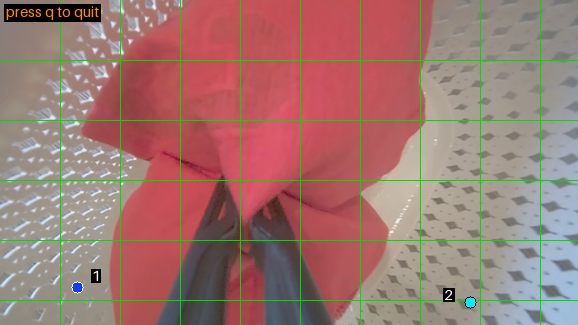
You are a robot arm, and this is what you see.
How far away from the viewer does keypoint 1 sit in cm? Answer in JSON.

{"result_cm": 16.9}

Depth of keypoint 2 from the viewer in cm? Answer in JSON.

{"result_cm": 16.8}

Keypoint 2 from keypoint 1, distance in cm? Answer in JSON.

{"result_cm": 22.6}

